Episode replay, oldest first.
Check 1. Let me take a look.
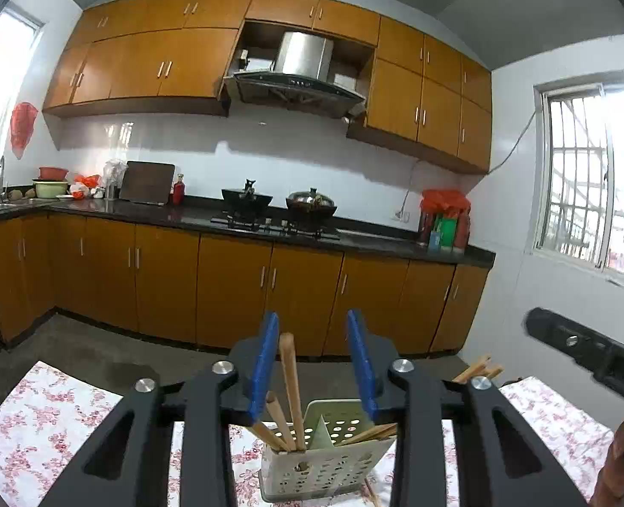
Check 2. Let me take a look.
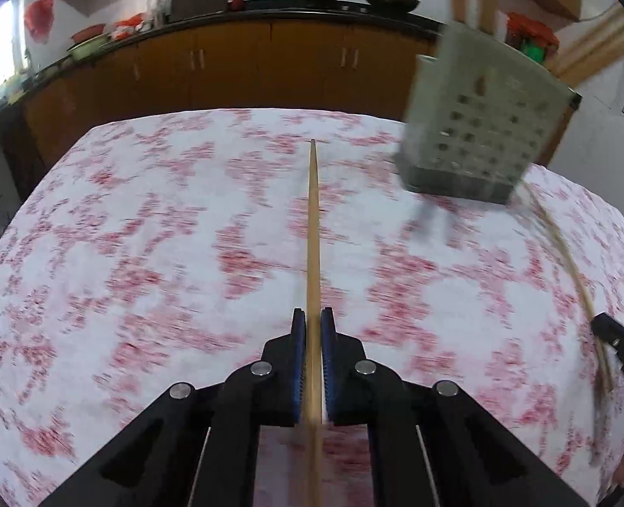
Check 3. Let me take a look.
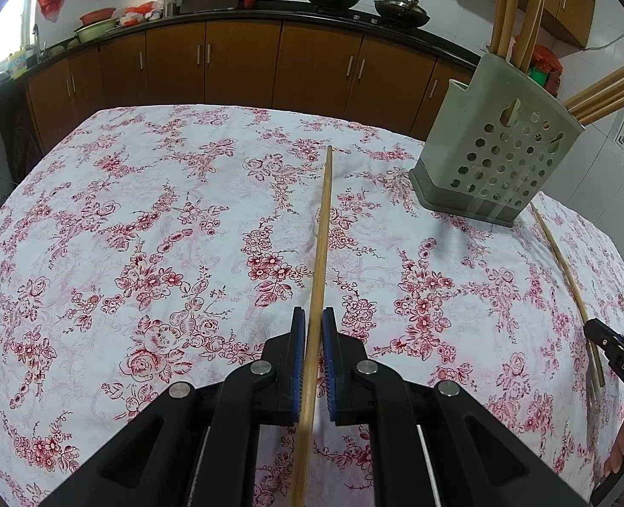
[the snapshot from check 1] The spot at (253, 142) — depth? 1.7 metres, roughly.
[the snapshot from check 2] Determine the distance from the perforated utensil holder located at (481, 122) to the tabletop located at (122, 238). Best guess: 0.3 metres.
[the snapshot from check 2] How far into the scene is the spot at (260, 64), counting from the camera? 1.0 metres or so.
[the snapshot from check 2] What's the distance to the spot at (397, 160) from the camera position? 0.2 metres, roughly.
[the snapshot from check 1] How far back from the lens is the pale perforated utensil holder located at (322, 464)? The camera is 0.2 metres from the pale perforated utensil holder located at (322, 464).
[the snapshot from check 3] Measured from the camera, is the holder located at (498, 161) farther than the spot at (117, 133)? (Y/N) N
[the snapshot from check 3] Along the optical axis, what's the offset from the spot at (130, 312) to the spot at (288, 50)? By about 0.9 metres.
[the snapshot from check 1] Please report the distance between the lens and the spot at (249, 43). 1.5 metres.
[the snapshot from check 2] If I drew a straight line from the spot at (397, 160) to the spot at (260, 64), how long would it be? I'd say 1.2 metres.
